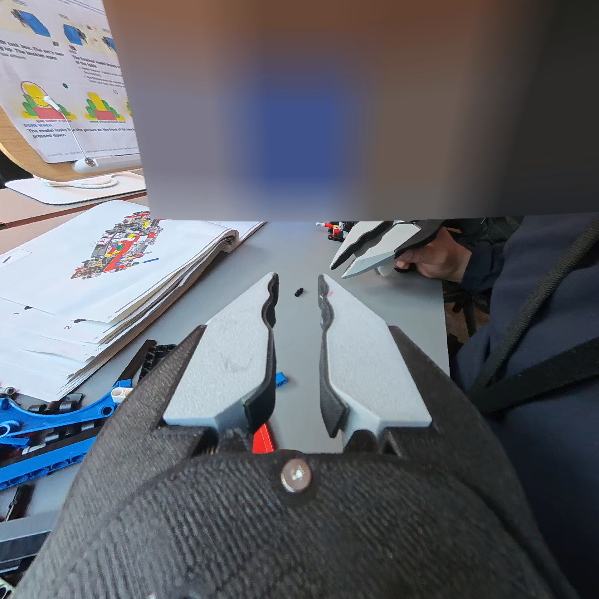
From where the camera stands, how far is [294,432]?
0.588 ft

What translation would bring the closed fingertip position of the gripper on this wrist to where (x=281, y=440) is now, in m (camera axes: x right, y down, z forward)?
(-0.012, 0.112, 0.022)

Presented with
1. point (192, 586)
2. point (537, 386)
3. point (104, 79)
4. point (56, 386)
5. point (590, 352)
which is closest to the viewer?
point (192, 586)

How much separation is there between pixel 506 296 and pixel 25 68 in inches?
25.46

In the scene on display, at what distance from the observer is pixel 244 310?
0.101 metres

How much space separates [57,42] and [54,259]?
1.219 feet

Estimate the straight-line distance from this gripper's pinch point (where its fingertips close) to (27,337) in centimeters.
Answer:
23.6

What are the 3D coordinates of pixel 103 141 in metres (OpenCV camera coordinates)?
(-0.324, -0.261, 0.415)

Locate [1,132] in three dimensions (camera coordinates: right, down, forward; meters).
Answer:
(-0.374, -0.210, 0.315)

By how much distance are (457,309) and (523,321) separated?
141.2 centimetres

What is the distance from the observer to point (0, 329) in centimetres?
21.2

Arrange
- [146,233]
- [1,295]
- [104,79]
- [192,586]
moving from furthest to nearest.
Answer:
[104,79], [146,233], [1,295], [192,586]

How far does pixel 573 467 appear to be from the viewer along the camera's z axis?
139 mm

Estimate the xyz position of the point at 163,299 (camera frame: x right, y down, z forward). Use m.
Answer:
(-0.136, 0.000, 0.250)

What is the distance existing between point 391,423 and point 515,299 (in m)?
0.215

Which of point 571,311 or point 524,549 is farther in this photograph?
point 571,311

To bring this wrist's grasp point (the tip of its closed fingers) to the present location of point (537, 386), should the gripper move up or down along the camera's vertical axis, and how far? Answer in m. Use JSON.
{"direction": "down", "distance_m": 0.069}

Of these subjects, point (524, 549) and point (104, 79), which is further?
point (104, 79)

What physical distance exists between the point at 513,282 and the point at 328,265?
0.711 feet

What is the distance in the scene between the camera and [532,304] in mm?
179

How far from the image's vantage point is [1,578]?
0.108 metres

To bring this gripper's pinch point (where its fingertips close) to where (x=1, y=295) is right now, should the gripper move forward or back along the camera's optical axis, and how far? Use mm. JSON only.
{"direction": "forward", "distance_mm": 83}

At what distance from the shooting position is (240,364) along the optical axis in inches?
3.09

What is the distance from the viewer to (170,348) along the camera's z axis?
8.51 inches

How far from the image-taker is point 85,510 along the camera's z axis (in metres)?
0.048

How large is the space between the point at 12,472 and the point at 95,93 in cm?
55.3

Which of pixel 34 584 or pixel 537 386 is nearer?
pixel 34 584
